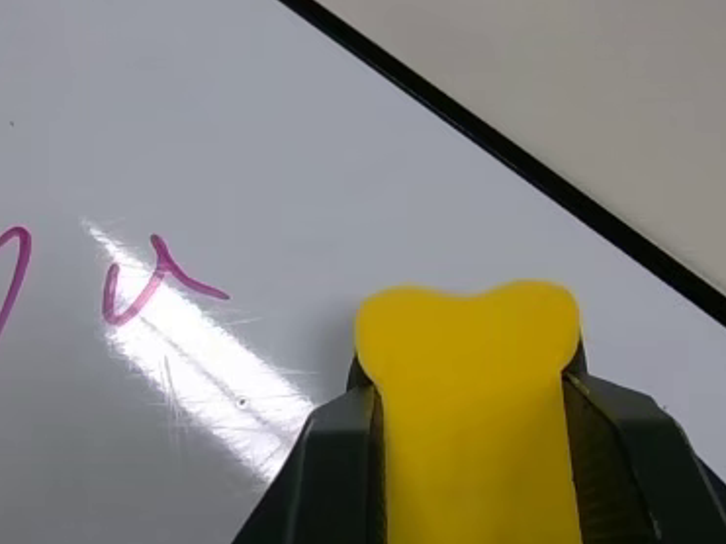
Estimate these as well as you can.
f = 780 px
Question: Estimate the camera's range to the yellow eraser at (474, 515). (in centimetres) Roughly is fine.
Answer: 9 cm

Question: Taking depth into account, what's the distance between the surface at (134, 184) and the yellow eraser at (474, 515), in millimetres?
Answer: 92 mm

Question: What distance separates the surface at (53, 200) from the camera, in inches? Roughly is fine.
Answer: 6 in

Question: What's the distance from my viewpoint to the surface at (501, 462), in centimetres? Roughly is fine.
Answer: 9 cm

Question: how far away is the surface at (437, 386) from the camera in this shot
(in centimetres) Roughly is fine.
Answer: 10 cm

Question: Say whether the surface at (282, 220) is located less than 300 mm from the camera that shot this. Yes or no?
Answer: yes

